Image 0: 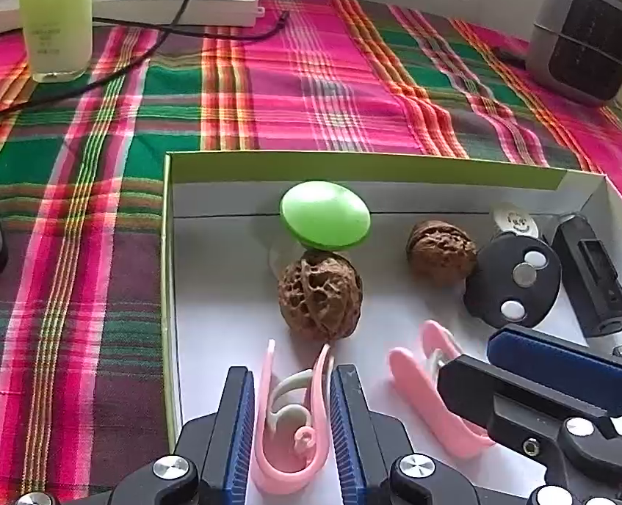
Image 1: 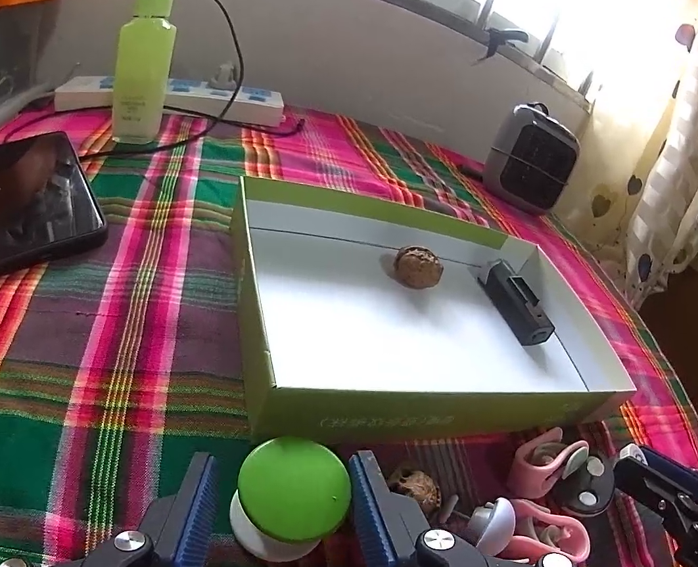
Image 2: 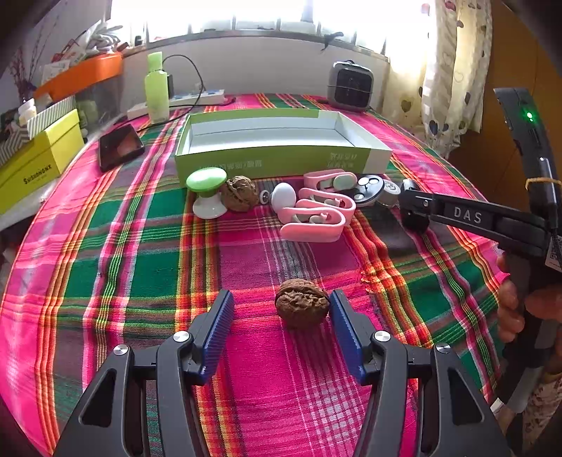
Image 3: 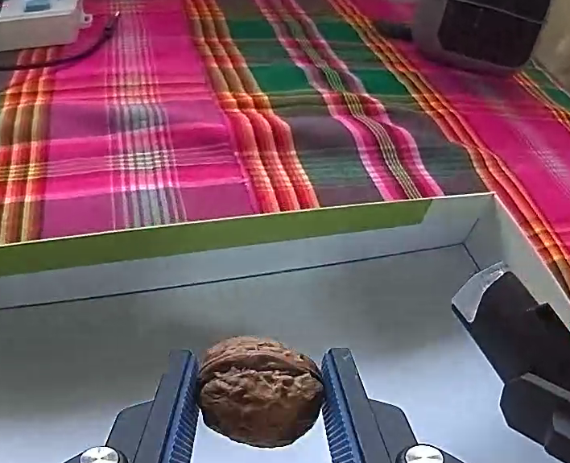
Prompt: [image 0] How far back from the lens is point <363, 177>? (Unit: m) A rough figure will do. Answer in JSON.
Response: {"answer_m": 0.19}

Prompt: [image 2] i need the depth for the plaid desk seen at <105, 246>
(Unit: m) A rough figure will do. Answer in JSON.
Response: {"answer_m": 0.14}

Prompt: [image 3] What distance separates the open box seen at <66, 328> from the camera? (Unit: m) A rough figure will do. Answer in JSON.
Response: {"answer_m": 0.17}

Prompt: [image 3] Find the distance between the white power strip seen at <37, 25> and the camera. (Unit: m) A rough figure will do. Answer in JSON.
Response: {"answer_m": 0.29}

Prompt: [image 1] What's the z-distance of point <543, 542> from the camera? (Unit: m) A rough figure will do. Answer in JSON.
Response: {"answer_m": 0.13}

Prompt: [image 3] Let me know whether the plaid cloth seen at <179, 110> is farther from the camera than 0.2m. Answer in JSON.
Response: {"answer": true}

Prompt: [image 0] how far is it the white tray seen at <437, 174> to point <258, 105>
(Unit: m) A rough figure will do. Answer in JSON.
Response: {"answer_m": 0.12}

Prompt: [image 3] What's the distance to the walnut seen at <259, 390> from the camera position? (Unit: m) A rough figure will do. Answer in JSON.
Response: {"answer_m": 0.10}

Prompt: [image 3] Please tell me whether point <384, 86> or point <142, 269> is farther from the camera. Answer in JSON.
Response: {"answer": "point <384, 86>"}

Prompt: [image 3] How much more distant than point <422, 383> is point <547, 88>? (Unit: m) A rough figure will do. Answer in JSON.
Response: {"answer_m": 0.24}

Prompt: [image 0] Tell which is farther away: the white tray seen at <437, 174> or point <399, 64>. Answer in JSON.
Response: {"answer": "point <399, 64>"}

